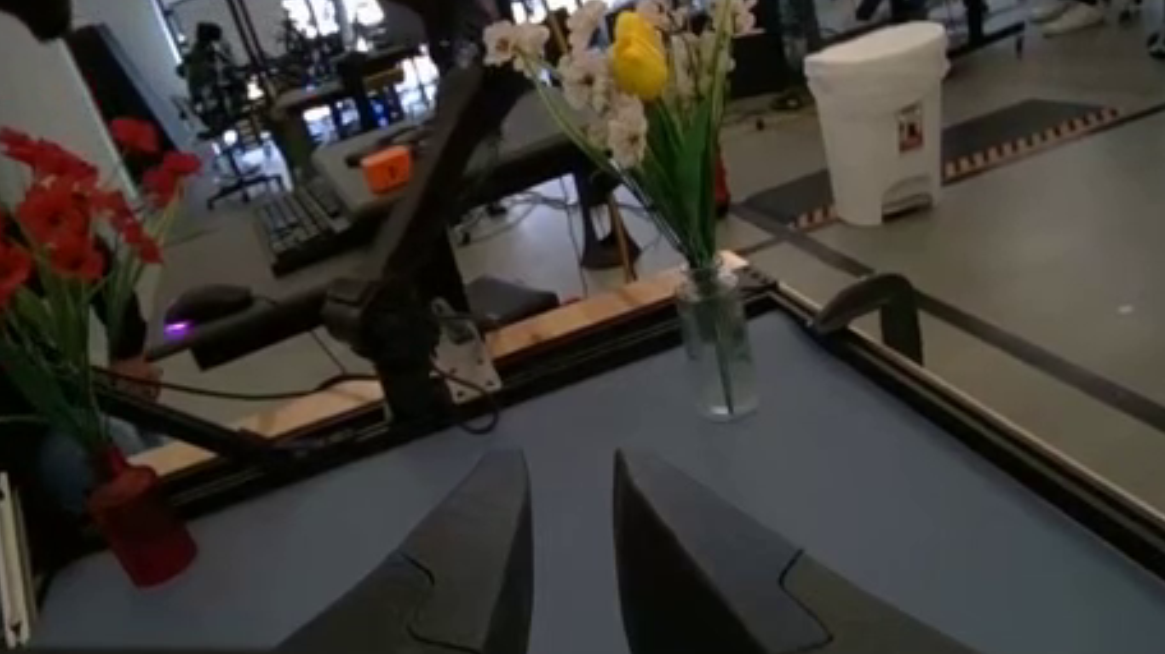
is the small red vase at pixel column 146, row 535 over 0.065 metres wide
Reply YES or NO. NO
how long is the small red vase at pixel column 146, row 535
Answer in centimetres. It measures roughly 11.1 centimetres.
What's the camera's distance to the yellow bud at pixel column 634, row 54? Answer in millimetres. Roughly 516 millimetres from the viewpoint.
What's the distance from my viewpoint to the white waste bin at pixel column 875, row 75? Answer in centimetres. Maybe 276.9 centimetres.
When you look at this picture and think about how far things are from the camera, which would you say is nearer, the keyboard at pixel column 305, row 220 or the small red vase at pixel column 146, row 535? The nearer one is the small red vase.
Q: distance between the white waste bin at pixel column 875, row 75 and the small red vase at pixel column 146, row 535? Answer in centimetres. Just about 280.5 centimetres.
